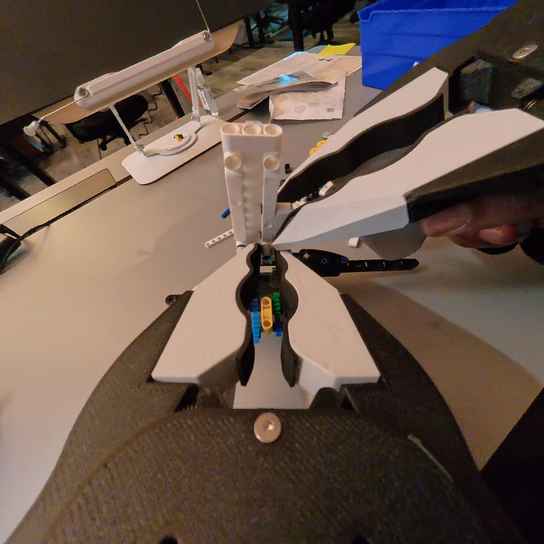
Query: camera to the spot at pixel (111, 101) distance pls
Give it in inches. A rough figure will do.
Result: Roughly 13 inches from the viewpoint.
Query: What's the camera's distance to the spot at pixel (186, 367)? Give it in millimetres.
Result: Roughly 67 millimetres.
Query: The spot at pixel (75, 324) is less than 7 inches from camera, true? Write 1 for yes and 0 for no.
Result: 0
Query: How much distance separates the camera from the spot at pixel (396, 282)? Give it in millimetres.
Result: Somewhere near 205 millimetres.
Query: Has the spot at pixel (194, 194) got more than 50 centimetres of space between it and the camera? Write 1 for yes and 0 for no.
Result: 0
